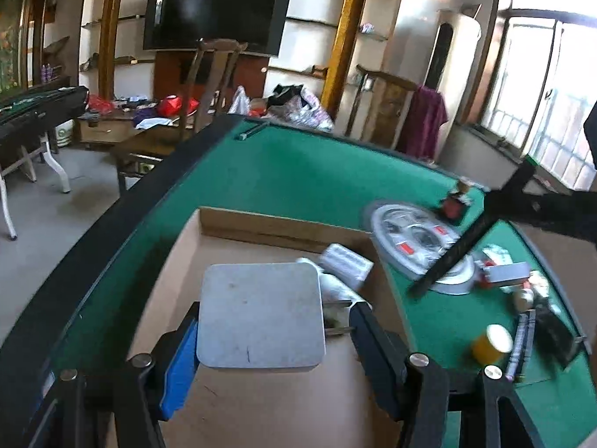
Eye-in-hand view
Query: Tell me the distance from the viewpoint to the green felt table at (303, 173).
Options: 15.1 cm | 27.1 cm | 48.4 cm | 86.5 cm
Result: 48.4 cm
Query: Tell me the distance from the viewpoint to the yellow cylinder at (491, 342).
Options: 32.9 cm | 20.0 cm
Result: 20.0 cm
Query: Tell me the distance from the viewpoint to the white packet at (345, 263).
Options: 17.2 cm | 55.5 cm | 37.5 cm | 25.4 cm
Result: 25.4 cm
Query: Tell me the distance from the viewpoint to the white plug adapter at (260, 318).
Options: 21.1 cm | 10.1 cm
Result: 10.1 cm
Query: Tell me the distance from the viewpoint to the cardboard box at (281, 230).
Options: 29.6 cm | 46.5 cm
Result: 29.6 cm
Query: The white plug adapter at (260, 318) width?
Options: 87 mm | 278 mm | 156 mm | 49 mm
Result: 49 mm
